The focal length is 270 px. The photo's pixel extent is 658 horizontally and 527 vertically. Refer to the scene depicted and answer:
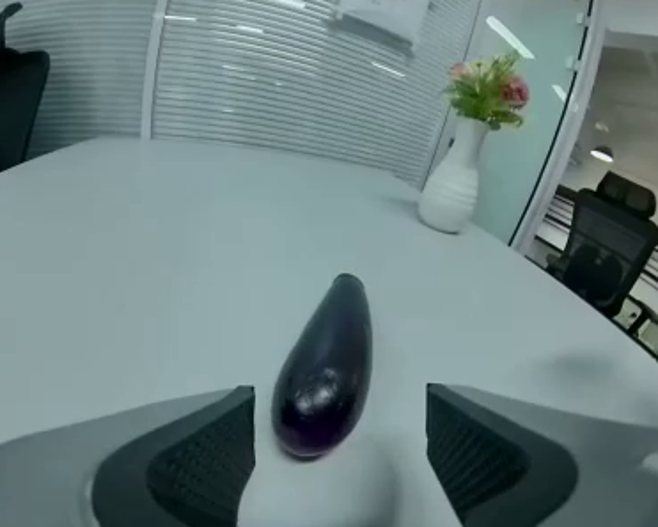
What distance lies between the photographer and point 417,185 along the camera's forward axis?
3.730ft

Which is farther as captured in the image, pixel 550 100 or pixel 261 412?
pixel 550 100

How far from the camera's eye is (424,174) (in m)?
1.120

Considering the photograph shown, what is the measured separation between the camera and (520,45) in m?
0.976

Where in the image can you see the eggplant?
(323, 364)

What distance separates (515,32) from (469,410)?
5.843 feet

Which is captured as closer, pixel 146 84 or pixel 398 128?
pixel 146 84

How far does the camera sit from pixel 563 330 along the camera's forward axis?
0.840 ft

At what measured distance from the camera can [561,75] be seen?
109.6 cm

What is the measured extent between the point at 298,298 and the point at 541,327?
280 millimetres

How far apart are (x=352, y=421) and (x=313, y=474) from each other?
40 millimetres

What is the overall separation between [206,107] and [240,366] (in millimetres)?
893

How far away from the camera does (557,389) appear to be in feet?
0.573

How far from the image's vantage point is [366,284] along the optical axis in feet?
0.893

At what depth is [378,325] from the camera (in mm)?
221

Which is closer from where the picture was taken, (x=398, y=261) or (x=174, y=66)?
(x=398, y=261)

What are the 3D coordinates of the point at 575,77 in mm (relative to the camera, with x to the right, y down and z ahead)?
(1508, -1171, 1052)

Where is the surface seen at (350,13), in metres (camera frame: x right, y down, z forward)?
(0.053, -0.841, 0.698)
